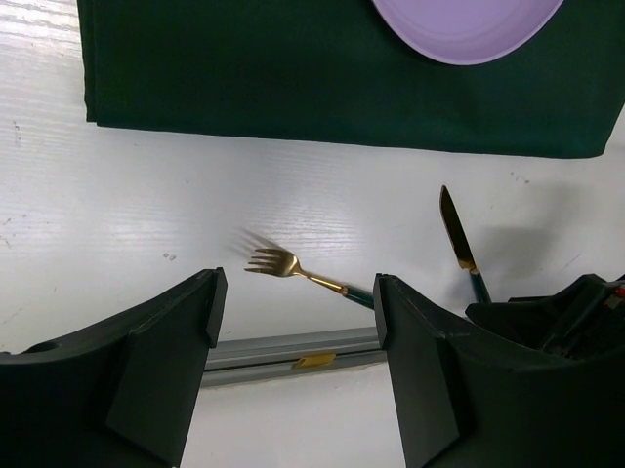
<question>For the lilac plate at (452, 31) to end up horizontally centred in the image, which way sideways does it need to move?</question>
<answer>Left</answer>
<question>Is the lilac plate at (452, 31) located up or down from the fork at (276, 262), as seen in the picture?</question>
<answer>Up</answer>
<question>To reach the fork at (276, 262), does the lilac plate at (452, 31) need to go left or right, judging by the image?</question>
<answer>Left</answer>
